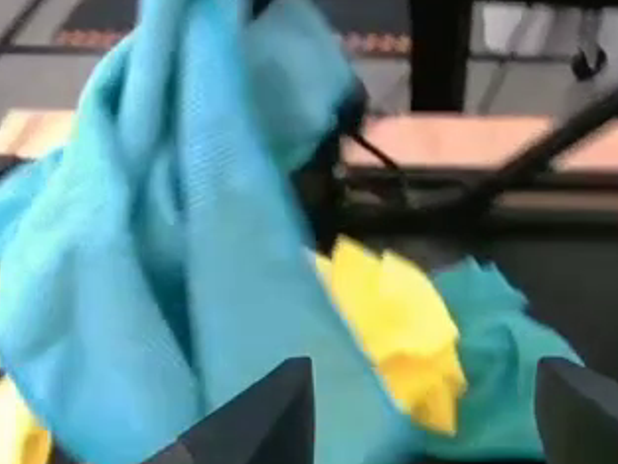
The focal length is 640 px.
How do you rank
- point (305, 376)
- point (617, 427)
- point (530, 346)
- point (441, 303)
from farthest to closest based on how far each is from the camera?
point (441, 303), point (530, 346), point (305, 376), point (617, 427)

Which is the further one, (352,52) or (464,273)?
(352,52)

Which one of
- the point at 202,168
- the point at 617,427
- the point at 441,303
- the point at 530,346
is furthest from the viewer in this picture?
the point at 441,303

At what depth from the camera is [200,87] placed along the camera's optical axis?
0.739 ft

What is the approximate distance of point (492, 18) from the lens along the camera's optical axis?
250.5 centimetres

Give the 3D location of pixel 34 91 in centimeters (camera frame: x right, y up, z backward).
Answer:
(-98.6, 50.1, -246.0)

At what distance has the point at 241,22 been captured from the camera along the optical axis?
9.13 inches

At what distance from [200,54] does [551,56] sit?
92.61 inches

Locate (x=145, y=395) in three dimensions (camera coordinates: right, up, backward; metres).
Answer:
(-0.057, -0.057, -0.224)

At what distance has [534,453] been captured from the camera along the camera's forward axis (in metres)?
0.404

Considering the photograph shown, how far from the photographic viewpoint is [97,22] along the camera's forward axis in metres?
2.772

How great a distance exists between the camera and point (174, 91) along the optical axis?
0.233 m

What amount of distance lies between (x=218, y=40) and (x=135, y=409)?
5.13 inches

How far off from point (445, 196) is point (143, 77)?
411mm

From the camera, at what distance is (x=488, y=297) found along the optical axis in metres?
0.507

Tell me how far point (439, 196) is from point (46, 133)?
0.462m

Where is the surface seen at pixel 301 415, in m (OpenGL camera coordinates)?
(-0.001, -0.026, -0.089)

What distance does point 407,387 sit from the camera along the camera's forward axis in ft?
1.384

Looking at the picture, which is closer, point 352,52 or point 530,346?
point 530,346

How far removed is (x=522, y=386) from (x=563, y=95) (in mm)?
1980

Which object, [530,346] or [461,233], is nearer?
[530,346]

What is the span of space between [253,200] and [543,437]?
14.6 cm

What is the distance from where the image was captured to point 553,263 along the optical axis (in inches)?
22.13
